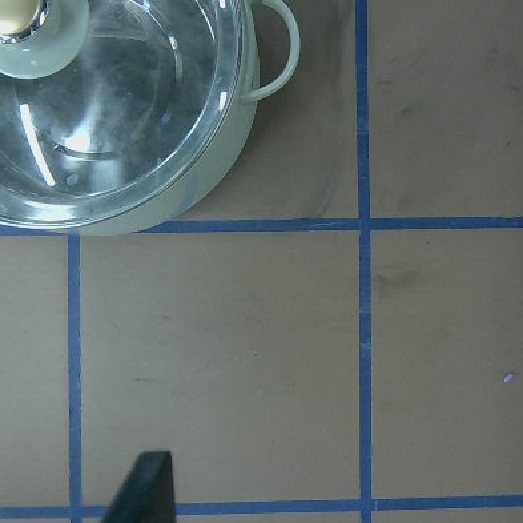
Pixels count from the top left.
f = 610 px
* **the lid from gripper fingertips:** 11.4 inches.
